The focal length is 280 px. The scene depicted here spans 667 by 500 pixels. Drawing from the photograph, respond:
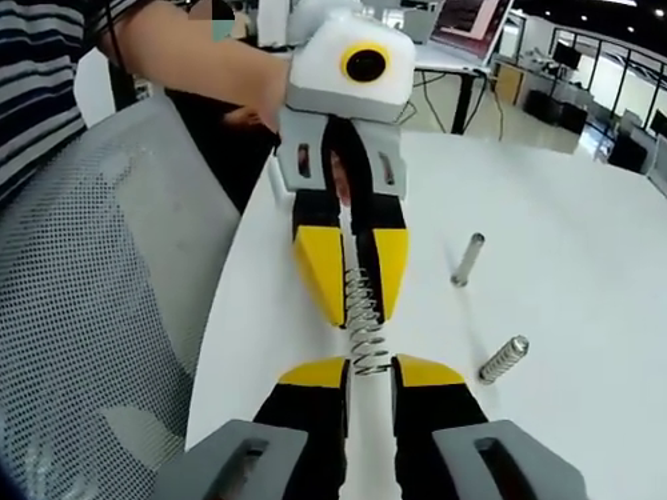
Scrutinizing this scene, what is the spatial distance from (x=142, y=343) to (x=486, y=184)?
0.47 m

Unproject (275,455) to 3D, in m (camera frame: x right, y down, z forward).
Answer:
(-0.014, 0.044, 0.048)

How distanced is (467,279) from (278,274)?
176 millimetres

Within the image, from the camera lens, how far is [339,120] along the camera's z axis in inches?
6.85

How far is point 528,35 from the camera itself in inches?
126.13

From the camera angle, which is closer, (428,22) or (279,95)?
(279,95)

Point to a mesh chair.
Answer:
(84,322)

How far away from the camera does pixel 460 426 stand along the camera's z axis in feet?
0.18

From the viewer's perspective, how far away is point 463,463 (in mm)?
41

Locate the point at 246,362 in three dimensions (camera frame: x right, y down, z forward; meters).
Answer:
(-0.068, 0.085, 0.197)

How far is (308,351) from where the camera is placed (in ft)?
0.67

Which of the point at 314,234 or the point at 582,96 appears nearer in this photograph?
the point at 314,234

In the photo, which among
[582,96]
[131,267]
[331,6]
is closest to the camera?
[331,6]

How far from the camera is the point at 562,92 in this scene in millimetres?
3036

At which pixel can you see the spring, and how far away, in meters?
[362, 312], 0.127 meters

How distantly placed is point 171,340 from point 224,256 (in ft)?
0.37

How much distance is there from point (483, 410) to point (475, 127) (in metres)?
3.38

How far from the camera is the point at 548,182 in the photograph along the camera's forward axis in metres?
0.40

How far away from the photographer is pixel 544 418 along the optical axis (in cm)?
14.3
